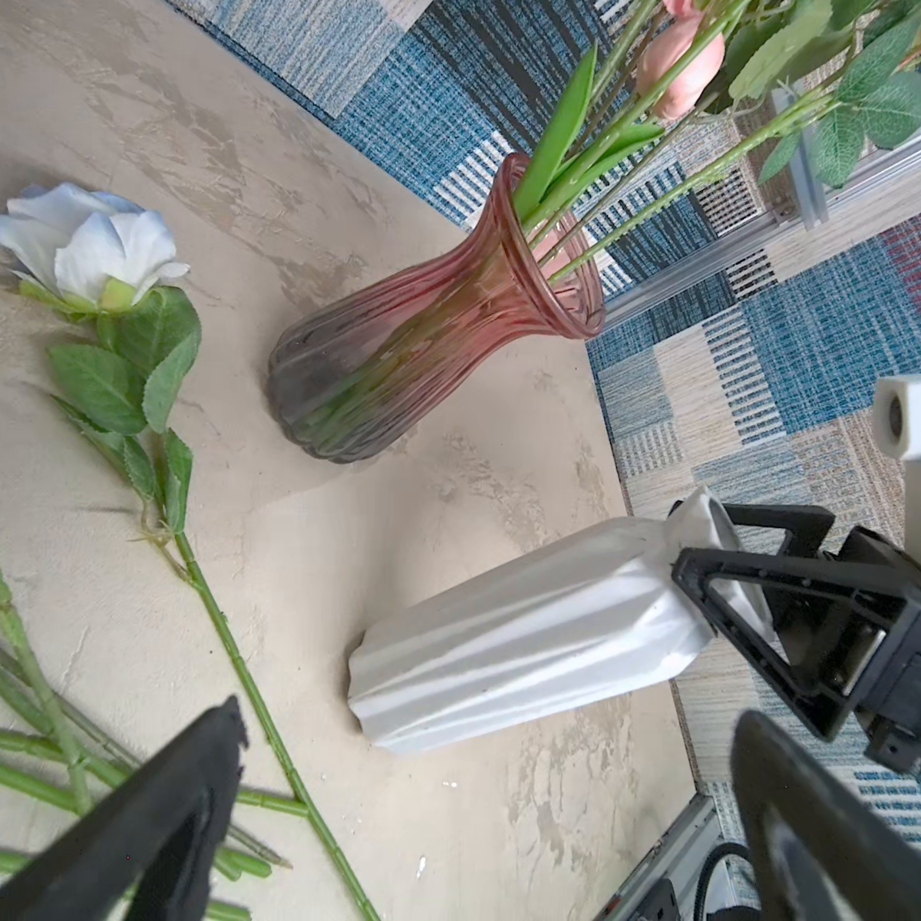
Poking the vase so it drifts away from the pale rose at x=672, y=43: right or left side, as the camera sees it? Right
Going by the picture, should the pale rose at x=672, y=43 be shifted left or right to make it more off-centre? Right
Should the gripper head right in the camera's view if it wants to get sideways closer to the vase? No
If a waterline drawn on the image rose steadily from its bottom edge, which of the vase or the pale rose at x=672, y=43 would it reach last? The pale rose
